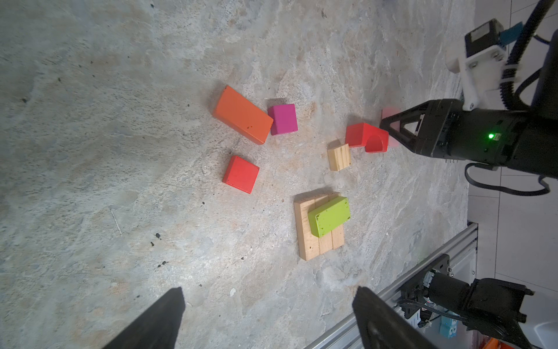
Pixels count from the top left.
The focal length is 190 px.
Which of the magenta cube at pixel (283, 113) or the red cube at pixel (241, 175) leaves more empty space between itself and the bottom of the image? The magenta cube.
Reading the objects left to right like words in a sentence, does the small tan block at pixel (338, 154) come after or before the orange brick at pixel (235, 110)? After.
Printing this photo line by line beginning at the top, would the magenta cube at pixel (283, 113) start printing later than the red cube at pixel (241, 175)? No.
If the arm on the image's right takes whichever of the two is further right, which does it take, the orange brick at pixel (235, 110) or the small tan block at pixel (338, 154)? The small tan block.
